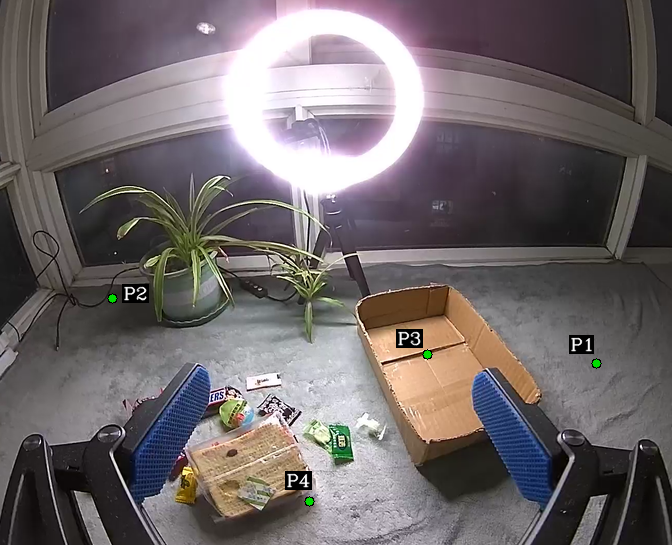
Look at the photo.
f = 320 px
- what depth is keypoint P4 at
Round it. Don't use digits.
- twenty-seven centimetres
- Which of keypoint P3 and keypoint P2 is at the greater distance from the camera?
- keypoint P2
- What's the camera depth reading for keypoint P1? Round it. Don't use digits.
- thirty-nine centimetres
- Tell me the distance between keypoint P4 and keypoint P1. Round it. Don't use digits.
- fifty centimetres
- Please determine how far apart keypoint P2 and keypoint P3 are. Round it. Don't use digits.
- sixty-eight centimetres
